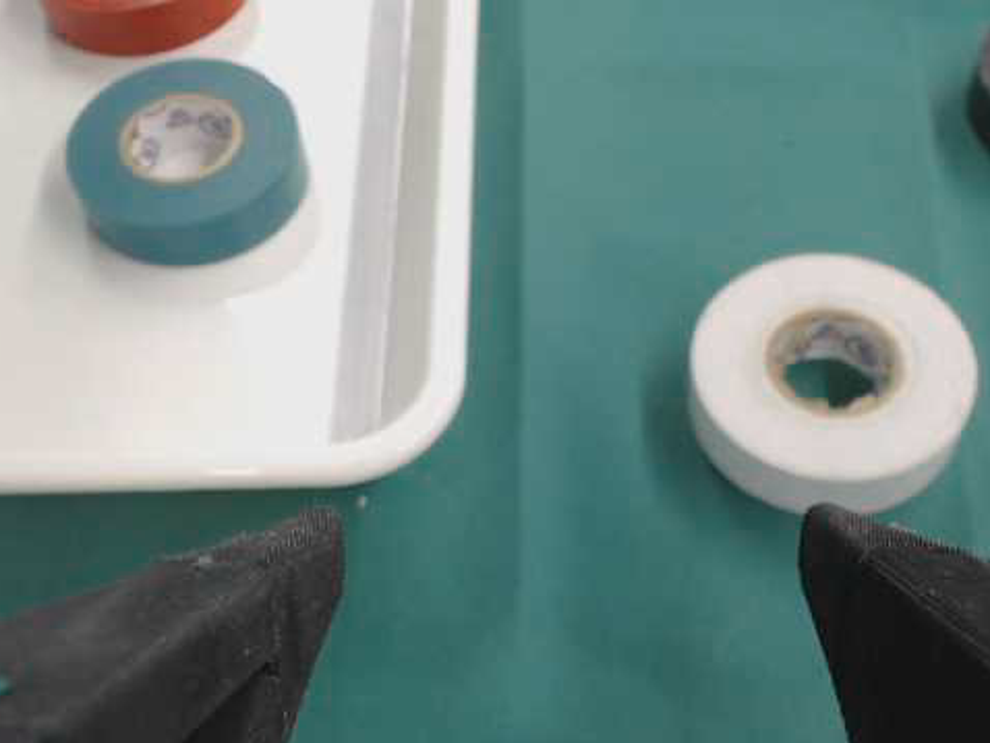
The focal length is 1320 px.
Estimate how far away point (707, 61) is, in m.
0.443
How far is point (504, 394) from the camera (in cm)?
37.4
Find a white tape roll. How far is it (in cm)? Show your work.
Position in the image: (868, 454)
Edges: (692, 383), (976, 383)
Size in the image = 976 - 692 = 284 px
Actual size ≈ 7.5 cm
Depth = focal length × actual size / size in the image = 1320 × 7.5 / 284 = 34.9 cm
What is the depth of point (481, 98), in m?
0.436
